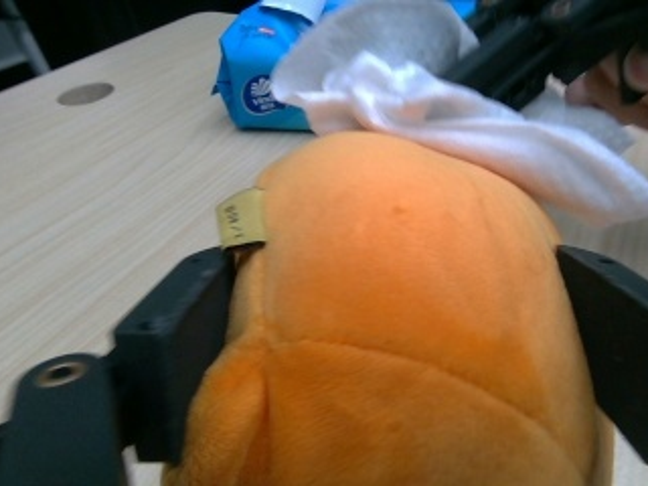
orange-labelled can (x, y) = can't see any orange-labelled can
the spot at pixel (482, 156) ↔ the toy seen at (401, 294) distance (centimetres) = 5.6
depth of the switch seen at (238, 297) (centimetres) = not visible
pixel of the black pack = can't see any black pack
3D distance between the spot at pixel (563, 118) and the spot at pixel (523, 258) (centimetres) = 7.5
